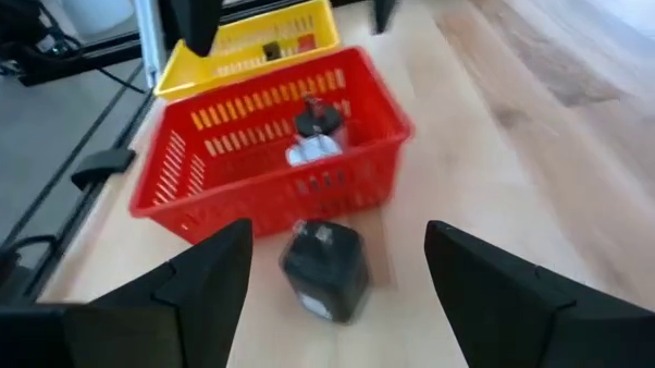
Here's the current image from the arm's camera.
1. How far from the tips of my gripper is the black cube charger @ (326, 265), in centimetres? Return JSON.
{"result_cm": 4.9}
